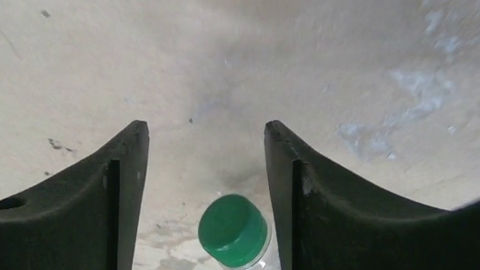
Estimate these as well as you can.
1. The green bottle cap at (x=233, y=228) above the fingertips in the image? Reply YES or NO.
NO.
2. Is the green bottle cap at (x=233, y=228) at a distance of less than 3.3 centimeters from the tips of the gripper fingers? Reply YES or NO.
NO.
